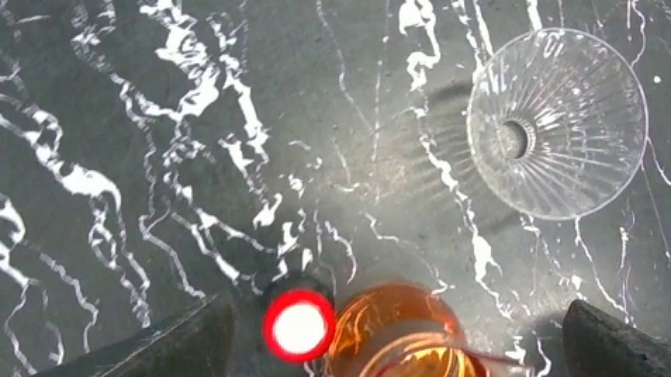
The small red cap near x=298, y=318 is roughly 3.5 centimeters across.
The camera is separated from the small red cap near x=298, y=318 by 26.4 centimeters.
